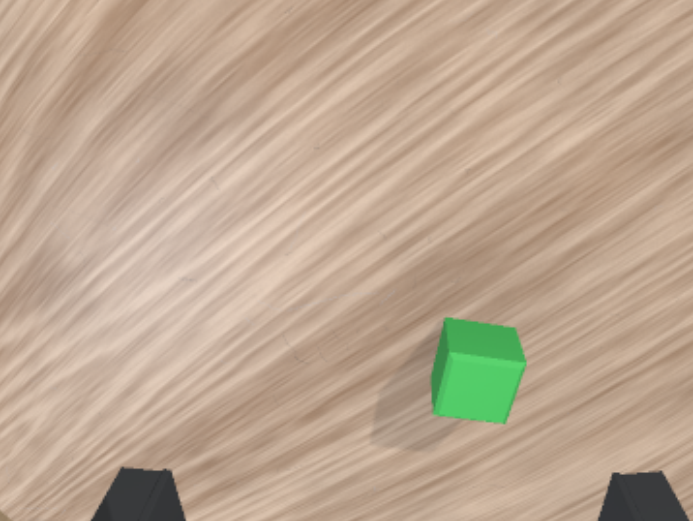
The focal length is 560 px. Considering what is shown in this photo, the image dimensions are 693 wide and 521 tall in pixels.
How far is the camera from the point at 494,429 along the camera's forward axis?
19.1cm

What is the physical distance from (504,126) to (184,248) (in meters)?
0.104

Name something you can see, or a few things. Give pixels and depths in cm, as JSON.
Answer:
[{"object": "cube", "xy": [477, 370], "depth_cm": 15.4}]

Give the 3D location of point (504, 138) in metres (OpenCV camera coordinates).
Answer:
(0.044, -0.035, 0.151)

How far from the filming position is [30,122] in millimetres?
161

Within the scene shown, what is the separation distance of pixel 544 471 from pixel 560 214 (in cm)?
10.6

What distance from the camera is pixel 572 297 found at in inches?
6.60

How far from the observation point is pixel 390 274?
0.561 feet

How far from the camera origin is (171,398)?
199 mm

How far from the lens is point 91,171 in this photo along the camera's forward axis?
0.166 m

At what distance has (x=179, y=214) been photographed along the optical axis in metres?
0.170

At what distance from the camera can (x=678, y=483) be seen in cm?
19.6

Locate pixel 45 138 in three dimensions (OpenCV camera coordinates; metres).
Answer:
(-0.099, -0.041, 0.163)
